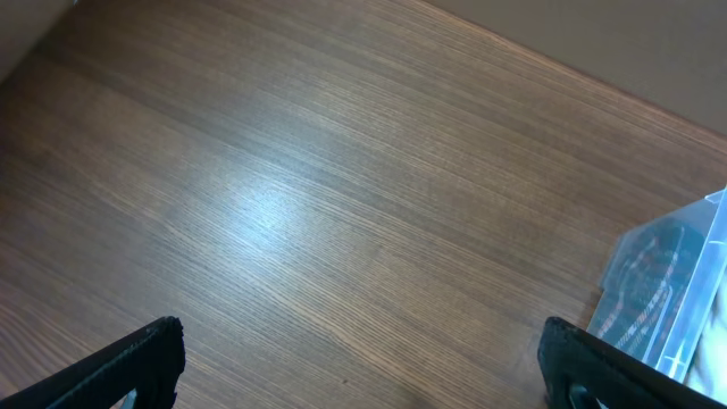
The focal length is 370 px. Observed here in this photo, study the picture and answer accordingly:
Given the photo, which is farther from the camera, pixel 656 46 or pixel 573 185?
pixel 656 46

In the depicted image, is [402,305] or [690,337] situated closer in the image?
[690,337]

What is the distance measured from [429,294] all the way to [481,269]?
0.057 meters

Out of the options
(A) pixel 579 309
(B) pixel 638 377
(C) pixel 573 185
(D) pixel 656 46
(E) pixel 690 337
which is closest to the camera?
(B) pixel 638 377

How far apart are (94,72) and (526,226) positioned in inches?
20.27

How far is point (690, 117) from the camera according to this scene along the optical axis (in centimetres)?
39.7

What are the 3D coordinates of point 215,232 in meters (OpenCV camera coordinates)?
(-0.152, 0.027, 0.375)

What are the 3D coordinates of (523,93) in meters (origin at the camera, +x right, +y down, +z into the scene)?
(0.178, -0.125, 0.412)

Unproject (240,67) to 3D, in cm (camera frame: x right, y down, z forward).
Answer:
(-14.4, -16.0, 42.6)

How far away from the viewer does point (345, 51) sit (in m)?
0.429

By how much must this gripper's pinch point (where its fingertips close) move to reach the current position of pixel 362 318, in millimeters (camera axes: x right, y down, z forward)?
(-1, 74, 257)

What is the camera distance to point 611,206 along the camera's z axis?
0.377 metres

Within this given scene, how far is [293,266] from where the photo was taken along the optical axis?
365 mm

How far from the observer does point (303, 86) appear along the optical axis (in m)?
0.418

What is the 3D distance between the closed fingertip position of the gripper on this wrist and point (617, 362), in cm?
5.5

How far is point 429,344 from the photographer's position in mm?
345

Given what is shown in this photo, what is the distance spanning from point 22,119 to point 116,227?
18.1 cm

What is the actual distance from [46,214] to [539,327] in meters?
0.512

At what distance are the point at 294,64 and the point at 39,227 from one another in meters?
0.321

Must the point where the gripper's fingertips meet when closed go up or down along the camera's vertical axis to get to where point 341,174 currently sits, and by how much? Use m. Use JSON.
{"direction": "up", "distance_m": 0.067}

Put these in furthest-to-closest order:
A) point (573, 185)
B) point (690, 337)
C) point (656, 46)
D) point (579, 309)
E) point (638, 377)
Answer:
1. point (656, 46)
2. point (573, 185)
3. point (579, 309)
4. point (690, 337)
5. point (638, 377)

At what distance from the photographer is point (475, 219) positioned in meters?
0.375

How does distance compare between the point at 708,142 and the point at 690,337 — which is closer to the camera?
the point at 690,337

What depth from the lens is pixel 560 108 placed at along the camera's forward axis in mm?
406

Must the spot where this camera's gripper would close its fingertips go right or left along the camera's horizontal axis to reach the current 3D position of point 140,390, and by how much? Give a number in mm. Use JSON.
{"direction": "left", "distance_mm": 48}

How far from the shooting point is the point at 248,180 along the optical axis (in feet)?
1.277

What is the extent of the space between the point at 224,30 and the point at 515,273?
42.8 centimetres
